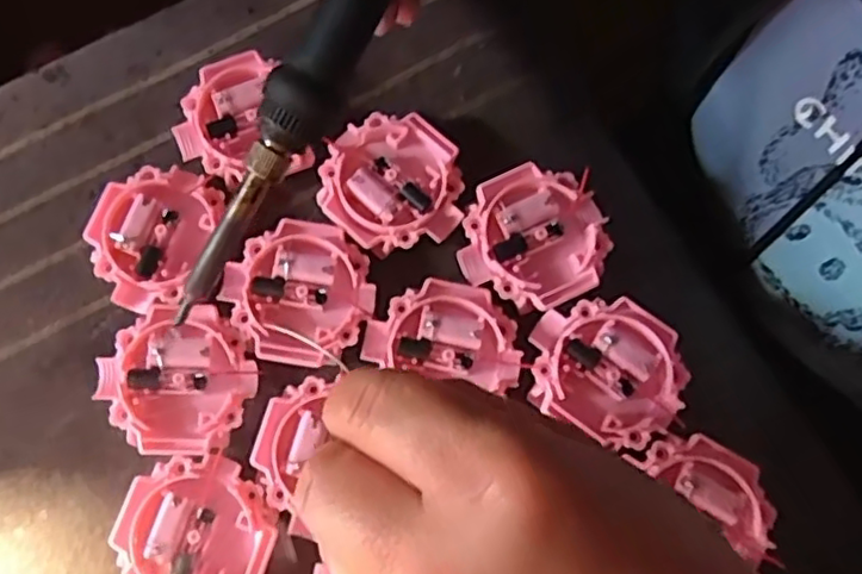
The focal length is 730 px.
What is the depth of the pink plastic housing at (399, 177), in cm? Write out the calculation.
Opposite edges: (317, 192), (462, 192)
True size ≈ 5.5 cm
Size in pixels = 462 - 317 = 145 px
Depth = focal length * true size / size in pixels = 730 * 5.5 / 145 = 27.7 cm
